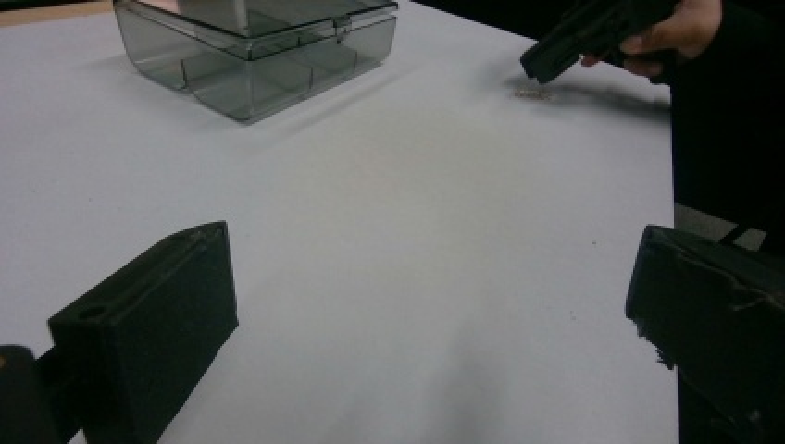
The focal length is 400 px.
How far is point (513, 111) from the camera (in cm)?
35.7
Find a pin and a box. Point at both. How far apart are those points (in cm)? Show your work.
Pin: pixel (530, 91), depth: about 40.1 cm
Box: pixel (254, 47), depth: about 24.3 cm
Difference in the image plane: about 22.3 cm
Depth difference = 40.1 - 24.3 = 15.8 cm
Total distance = sqrt(difference in the image plane^2 + depth difference^2) = sqrt(22.3^2 + 15.8^2) = 27.3 cm
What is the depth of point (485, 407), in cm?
14.8
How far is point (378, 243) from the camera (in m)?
0.204
